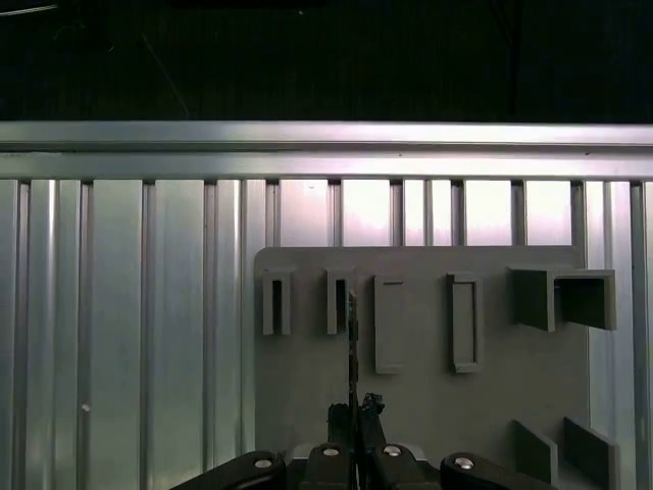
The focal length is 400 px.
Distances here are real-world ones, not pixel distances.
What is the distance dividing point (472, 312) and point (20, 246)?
28.4 centimetres

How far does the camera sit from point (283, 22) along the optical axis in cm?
107.9

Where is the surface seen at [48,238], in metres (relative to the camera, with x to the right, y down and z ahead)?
(-0.176, -0.007, 0.252)

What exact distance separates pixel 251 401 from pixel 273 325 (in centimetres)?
5.9

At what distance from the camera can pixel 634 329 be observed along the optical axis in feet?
0.852

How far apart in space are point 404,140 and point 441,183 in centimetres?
3.6

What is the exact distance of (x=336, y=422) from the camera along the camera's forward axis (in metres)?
0.142

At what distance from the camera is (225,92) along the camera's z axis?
1070mm

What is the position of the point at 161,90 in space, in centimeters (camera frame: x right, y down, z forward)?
(-44.0, -42.4, 106.8)

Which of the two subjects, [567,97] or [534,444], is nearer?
[534,444]

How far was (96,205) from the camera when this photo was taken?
0.833 feet

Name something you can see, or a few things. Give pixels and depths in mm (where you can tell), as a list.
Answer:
- grey holder plate (429, 408): 249 mm
- ram (352, 328)

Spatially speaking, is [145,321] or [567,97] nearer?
[145,321]

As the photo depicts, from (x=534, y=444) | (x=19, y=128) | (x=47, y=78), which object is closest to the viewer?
(x=534, y=444)

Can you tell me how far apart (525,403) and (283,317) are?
0.532 ft

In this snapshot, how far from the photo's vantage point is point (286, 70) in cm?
107.5

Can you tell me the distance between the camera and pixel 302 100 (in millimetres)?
1073

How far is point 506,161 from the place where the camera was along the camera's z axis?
0.262m
